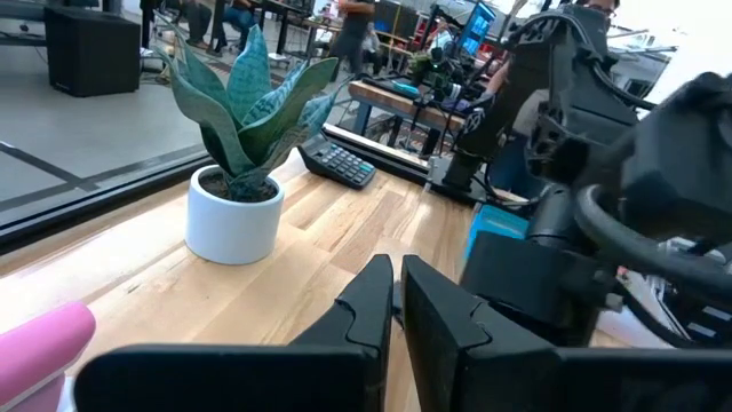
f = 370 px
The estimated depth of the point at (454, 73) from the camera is 68.7 inches.
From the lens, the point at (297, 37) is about 181.3 inches away.
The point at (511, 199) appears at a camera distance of 30.4 inches.
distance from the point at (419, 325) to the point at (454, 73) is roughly 72.2 inches
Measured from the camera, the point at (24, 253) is 12.8 inches away.
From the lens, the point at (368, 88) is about 71.6 inches away.
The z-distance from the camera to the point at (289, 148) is 14.1 inches.
